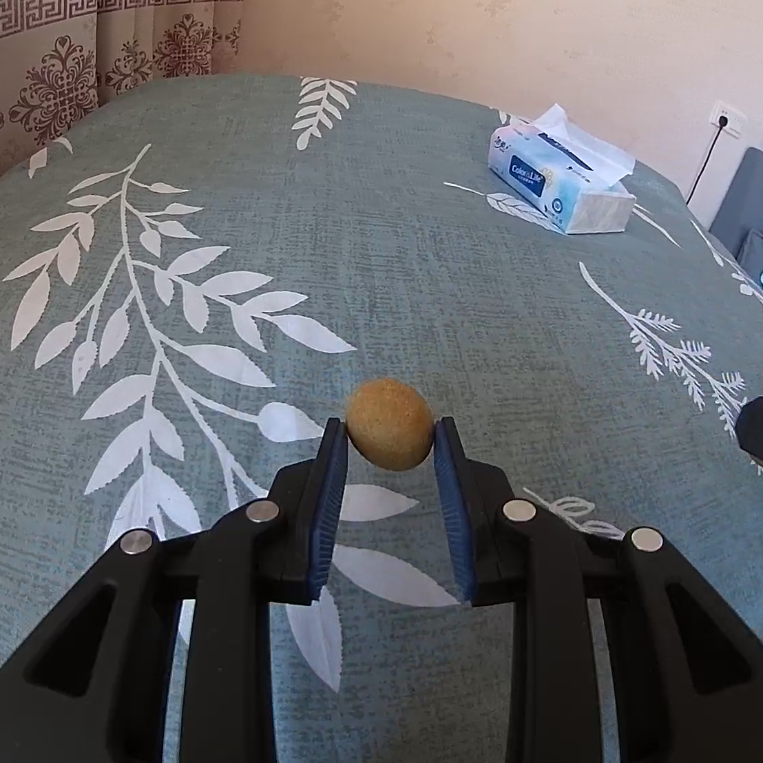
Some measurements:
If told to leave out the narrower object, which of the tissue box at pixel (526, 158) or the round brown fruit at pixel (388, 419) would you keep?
The tissue box
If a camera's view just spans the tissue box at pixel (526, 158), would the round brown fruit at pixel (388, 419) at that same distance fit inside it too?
Yes
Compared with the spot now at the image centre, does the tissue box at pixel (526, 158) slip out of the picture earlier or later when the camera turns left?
Earlier
